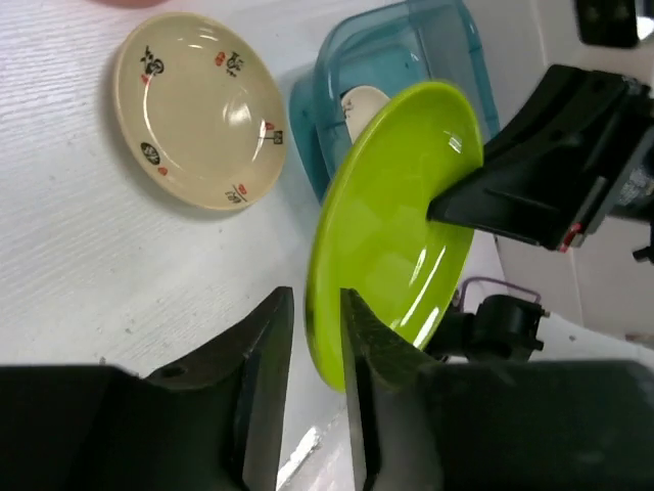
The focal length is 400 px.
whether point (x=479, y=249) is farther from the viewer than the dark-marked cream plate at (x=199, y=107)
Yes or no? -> Yes
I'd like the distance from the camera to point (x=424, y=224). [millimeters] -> 232mm
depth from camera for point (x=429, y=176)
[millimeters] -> 215mm
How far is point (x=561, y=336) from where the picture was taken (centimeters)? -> 45.7cm
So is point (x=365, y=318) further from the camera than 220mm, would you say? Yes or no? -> No
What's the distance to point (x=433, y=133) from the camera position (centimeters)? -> 19.7cm
